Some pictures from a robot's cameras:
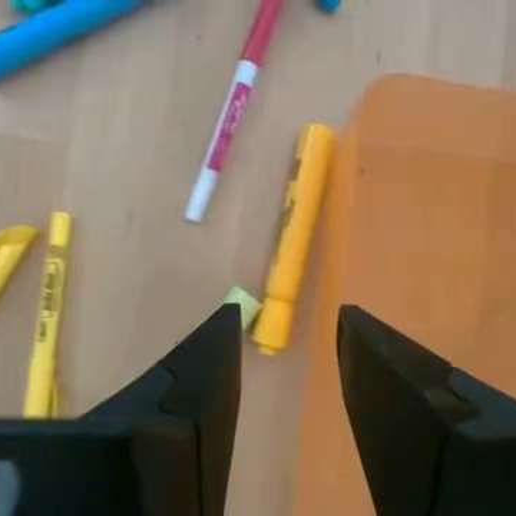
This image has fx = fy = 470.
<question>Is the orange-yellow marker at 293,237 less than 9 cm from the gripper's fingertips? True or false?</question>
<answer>false</answer>
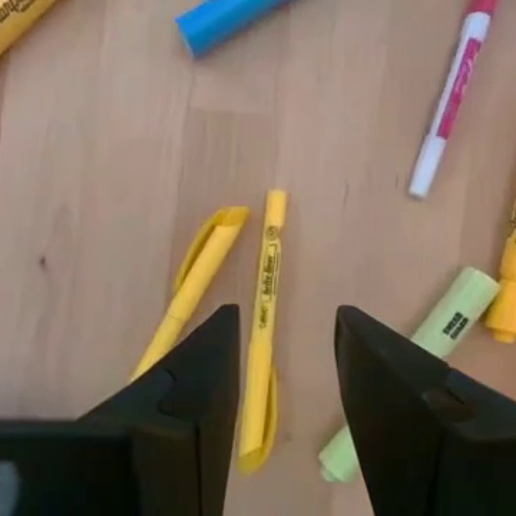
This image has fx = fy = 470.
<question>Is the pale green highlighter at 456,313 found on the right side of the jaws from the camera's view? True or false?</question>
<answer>true</answer>
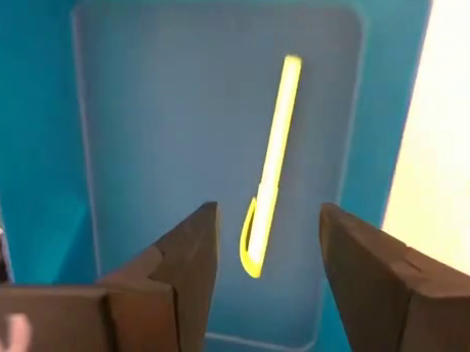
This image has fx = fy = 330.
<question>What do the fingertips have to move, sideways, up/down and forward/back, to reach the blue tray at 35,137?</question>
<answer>12.3 cm left; 0.8 cm up; 7.8 cm forward</answer>
